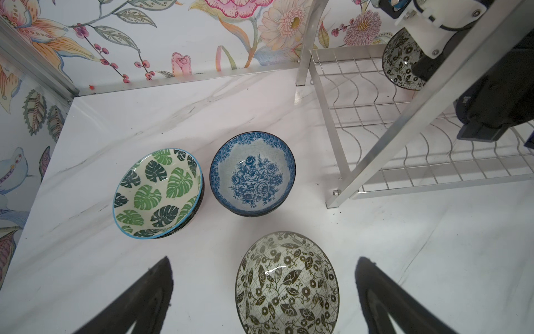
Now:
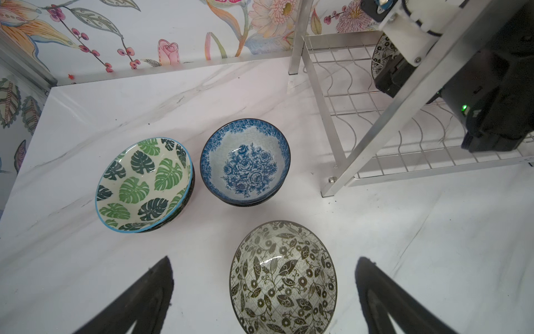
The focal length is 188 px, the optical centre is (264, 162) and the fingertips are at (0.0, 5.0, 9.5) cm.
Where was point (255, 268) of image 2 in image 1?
[260, 276]
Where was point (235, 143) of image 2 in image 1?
[243, 154]
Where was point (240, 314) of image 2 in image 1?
[245, 321]
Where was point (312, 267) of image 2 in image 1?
[316, 278]
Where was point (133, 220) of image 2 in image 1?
[146, 226]
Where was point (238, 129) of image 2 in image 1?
[246, 141]
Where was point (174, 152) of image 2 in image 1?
[185, 162]
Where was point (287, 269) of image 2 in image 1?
[291, 279]
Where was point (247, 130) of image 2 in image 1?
[254, 142]
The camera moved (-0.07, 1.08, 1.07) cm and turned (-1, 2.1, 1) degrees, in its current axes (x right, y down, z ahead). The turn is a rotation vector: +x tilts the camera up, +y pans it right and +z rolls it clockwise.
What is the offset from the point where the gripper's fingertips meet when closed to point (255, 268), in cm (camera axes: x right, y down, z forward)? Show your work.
Same point in image 1: (260, 276)
Lens distortion: small
Without the rotation = (260, 276) rotated by (1, -2.1, -1) degrees = (255, 272)
Shift in y = 272 - 268 = 4 px, too small to triangulate
Estimated depth: about 23.0 cm
Right of the camera: about -1.1 cm
Down from the camera: about 12.1 cm
Offset = (right, down, depth) - fingertips = (-1.1, 12.1, 23.0) - (0.0, 5.0, 9.5) = (-1.1, 7.1, 13.5) cm
Would the fingertips close on that exact spot? no
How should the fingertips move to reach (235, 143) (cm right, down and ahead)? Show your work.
Same point in image 1: (243, 154)
Lens distortion: small
Without the rotation = (243, 154) rotated by (1, -2.1, -1) degrees = (236, 151)
Shift in y = 151 - 143 = 8 px, too small to triangulate
Estimated depth: about 28.4 cm
Right of the camera: about -4.4 cm
Down from the camera: about -2.7 cm
Offset = (right, down, depth) - fingertips = (-4.4, -2.7, 28.4) - (0.0, 5.0, 9.5) = (-4.4, -7.7, 18.9) cm
Would the fingertips close on that exact spot? no
